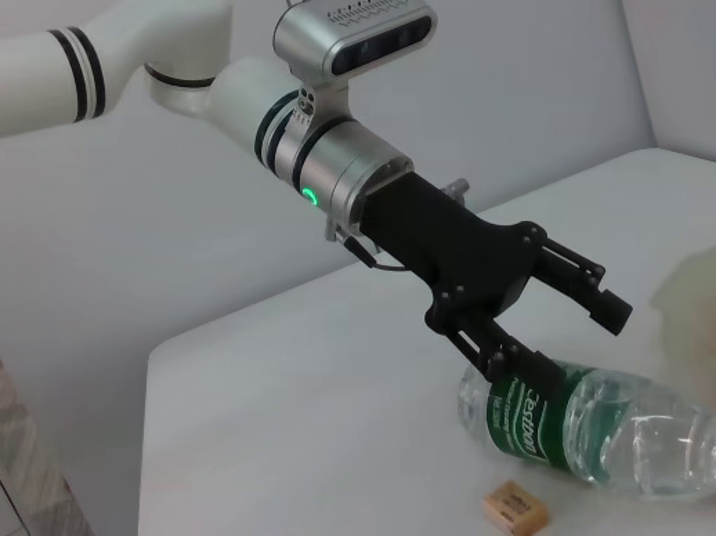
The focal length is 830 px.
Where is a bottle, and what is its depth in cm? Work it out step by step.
Location: (614, 428)
Opposite edges: (604, 486), (638, 377)
Size in pixels = √((638 - 604)² + (486 - 377)²) = 114 px
Physical size ≈ 5.8 cm
Distance from the camera = focal length × physical size / size in pixels = 830 × 5.8 / 114 = 42.2 cm
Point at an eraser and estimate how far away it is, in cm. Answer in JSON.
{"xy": [513, 509], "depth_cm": 44.1}
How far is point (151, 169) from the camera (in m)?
0.85
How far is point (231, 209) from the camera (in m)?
0.88
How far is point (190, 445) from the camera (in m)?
0.65
